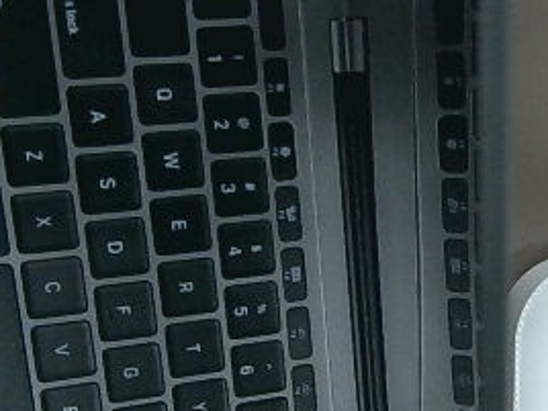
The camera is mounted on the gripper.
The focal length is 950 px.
- range to pixel x=252, y=252: 12.0 inches
- measured depth of pixel x=195, y=348: 12.0 inches
- straight-line distance pixel x=252, y=252 to pixel x=315, y=82: 2.3 inches
- camera-to-pixel x=215, y=135 distance: 11.8 inches
- pixel x=330, y=84 distance from viewpoint: 12.0 inches
